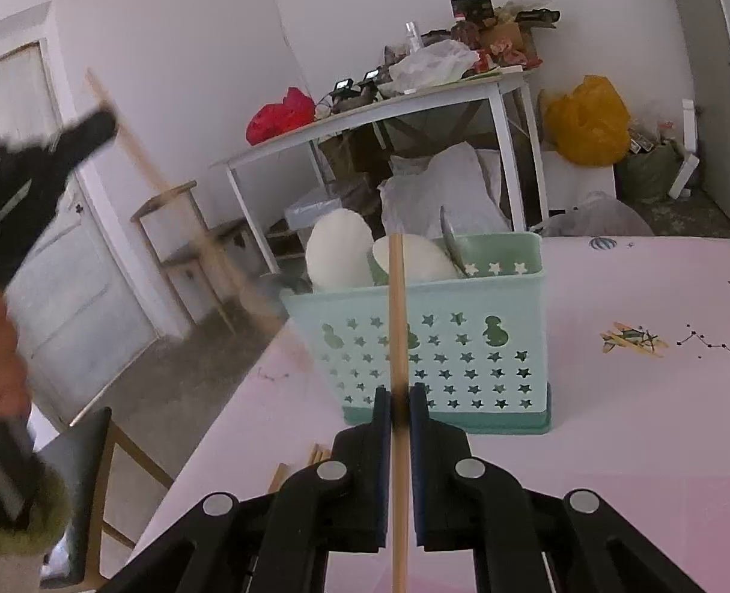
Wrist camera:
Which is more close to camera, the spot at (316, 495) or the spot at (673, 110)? the spot at (316, 495)
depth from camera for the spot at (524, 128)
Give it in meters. 1.297 metres
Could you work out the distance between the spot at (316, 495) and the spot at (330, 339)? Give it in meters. 0.206 metres
